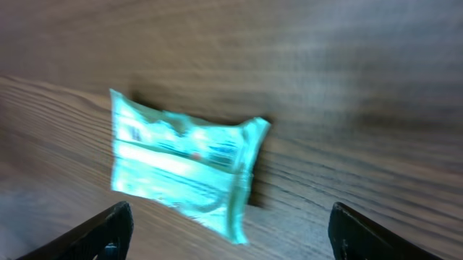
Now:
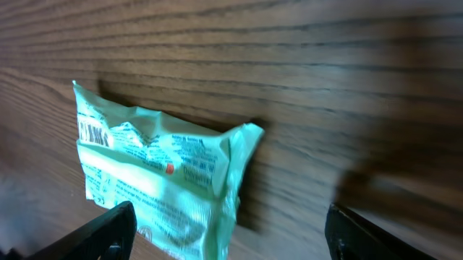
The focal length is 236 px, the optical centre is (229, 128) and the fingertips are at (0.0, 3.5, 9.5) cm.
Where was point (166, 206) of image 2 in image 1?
[194, 182]
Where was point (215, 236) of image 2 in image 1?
[231, 203]
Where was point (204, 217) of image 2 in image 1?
[226, 187]
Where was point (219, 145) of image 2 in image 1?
[238, 133]
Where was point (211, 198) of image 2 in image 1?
[232, 173]
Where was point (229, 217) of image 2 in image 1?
[244, 188]
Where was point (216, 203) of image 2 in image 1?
[235, 177]
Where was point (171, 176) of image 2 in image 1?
[198, 160]
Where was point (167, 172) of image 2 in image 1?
[194, 159]
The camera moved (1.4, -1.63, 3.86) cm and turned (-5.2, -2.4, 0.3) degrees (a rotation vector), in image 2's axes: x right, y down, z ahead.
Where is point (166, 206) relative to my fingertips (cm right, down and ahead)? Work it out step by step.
In image 1: (194, 182)
Lens distortion: small
Corrected for the turn = (194, 182) rotated by (5.2, 2.4, -0.3) degrees = (205, 160)
Parallax in y = 160 - 206 = -46 px
Pixels from centre = 160 - 128 = 32 px
Depth = (focal length * move down - pixels from centre * move ahead) / parallax = (236 * (-1.63) - 32 * 3.86) / (-46) = (-384.68 - 123.52) / (-46) = -508.2 / (-46) = 11.0 cm
Right of the camera = (x - centre x) * depth / focal length = (166 - 229) * 11.0 / 236 = -2.9 cm
Down from the camera = (y - centre y) * depth / focal length = (206 - 128) * 11.0 / 236 = 3.6 cm
From the fingertips = (right, down, depth) - fingertips = (-2.9, 3.6, 11.0) - (0.0, 3.5, 9.5) = (-2.9, 0.1, 1.5) cm
Between the fingers? maybe
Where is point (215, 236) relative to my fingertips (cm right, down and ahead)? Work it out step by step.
In image 1: (231, 203)
Lens distortion: small
Corrected for the turn = (231, 203) rotated by (5.2, 2.4, -0.3) degrees = (241, 180)
Parallax in y = 180 - 236 = -56 px
Pixels from centre = 180 - 128 = 52 px
Depth = (focal length * move down - pixels from centre * move ahead) / parallax = (236 * (-1.63) - 52 * 3.86) / (-56) = (-384.68 - 200.72) / (-56) = -585.4 / (-56) = 10.5 cm
Right of the camera = (x - centre x) * depth / focal length = (215 - 229) * 10.5 / 236 = -0.6 cm
Down from the camera = (y - centre y) * depth / focal length = (236 - 128) * 10.5 / 236 = 4.8 cm
From the fingertips = (right, down, depth) - fingertips = (-0.6, 4.8, 10.5) - (0.0, 3.5, 9.5) = (-0.6, 1.3, 1.0) cm
Between the fingers? maybe
